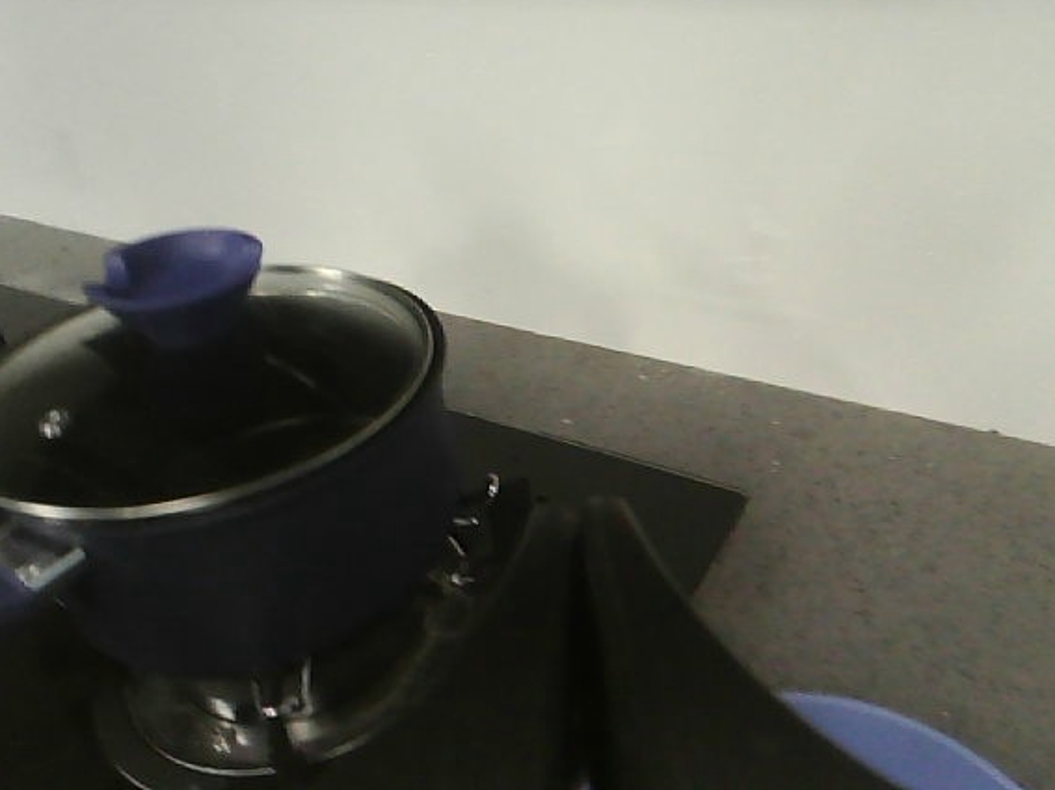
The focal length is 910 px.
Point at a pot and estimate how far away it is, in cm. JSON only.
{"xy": [200, 558], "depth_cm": 29.0}
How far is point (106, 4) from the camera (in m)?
0.69
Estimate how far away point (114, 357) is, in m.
0.35
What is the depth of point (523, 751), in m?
0.06
